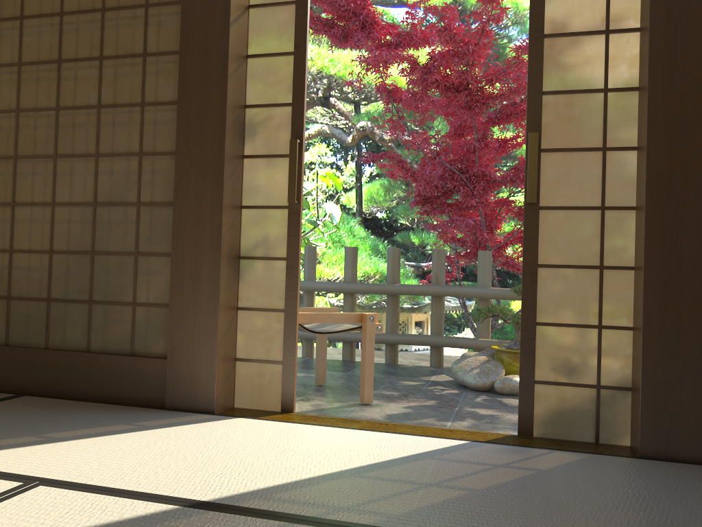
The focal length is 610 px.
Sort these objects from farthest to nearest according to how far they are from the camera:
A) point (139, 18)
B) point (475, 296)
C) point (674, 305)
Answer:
point (475, 296) > point (139, 18) > point (674, 305)

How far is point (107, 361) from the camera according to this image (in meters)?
3.00

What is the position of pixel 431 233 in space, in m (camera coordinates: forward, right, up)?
(8.87, 1.18, 0.44)

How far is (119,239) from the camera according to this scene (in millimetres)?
3057

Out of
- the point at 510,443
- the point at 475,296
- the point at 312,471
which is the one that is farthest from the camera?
the point at 475,296

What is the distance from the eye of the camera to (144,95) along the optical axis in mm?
3044

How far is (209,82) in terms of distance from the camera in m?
2.85

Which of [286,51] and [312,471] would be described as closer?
[312,471]

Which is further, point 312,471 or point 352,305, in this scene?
point 352,305

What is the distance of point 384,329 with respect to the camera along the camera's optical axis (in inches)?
350

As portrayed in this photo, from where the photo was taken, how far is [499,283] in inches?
342

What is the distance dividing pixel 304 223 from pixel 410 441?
21.9 ft

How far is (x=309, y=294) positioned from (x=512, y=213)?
7.52 feet

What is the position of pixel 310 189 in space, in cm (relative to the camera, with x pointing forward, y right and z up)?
(892, -59, 108)

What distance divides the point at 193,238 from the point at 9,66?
4.95 ft

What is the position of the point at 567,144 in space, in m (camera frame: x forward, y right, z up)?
(2.61, 0.93, 0.51)

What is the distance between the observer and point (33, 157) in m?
3.20

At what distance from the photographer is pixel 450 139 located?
247 inches

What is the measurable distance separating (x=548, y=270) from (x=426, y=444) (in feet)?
2.98

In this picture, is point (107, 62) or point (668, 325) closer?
point (668, 325)

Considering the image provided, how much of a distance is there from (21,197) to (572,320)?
2826mm

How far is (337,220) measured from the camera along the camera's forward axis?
8.92 metres

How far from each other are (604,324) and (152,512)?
6.19 feet
